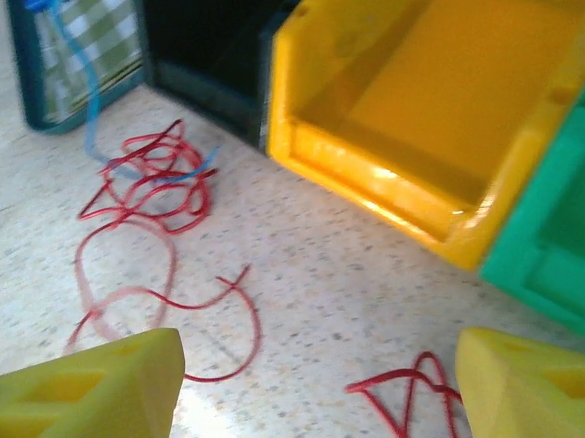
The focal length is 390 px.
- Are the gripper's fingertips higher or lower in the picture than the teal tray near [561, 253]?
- The gripper's fingertips are lower in the picture.
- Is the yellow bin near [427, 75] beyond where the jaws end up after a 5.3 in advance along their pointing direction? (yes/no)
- Yes.
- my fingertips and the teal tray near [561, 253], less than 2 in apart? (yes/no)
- No.
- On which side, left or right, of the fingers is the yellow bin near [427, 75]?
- It's right for the yellow bin near [427, 75].
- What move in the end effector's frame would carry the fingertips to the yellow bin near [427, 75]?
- The gripper should go 2.6 in right, 1.4 in up and 7.0 in forward.
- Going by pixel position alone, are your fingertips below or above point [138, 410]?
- The fingertips appear above point [138, 410] in the camera image.
